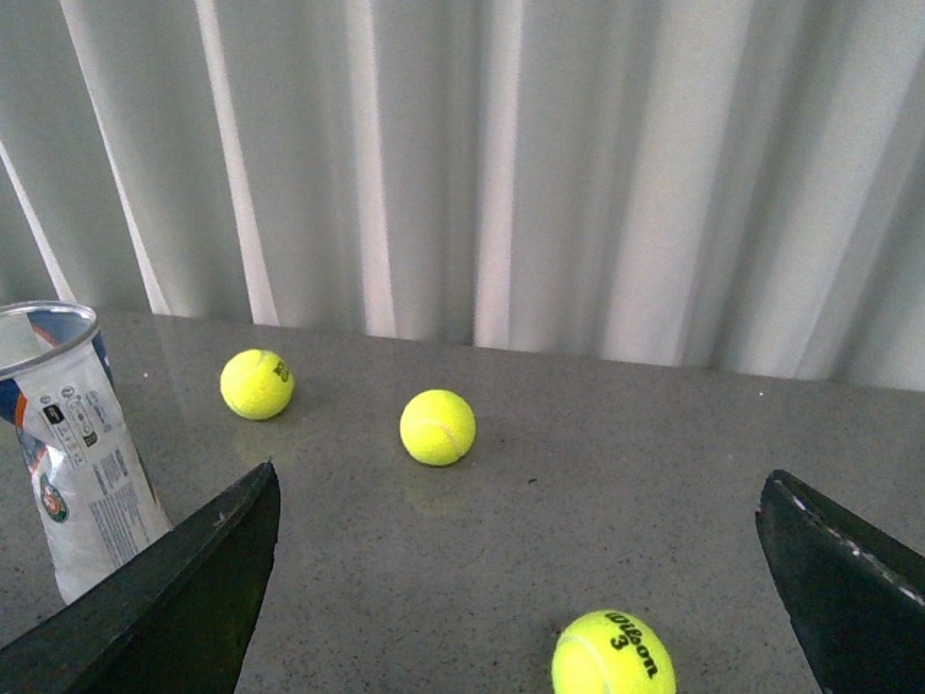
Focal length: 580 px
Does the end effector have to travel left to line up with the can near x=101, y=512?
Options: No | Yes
Yes
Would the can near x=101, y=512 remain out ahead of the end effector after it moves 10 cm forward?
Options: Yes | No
Yes
